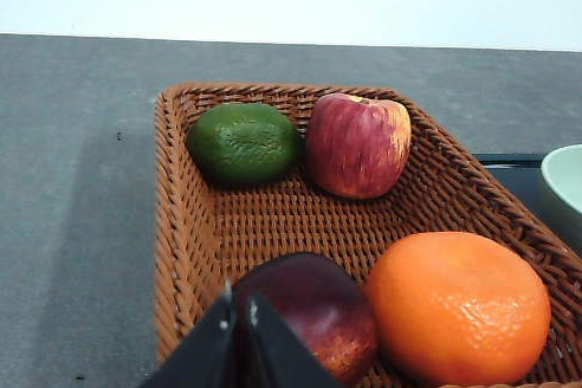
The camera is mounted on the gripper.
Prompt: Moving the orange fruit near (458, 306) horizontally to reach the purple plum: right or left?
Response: Left

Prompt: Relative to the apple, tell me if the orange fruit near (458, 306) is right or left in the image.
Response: Right

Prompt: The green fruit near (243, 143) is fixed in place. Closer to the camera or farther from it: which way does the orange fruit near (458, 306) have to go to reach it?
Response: Farther

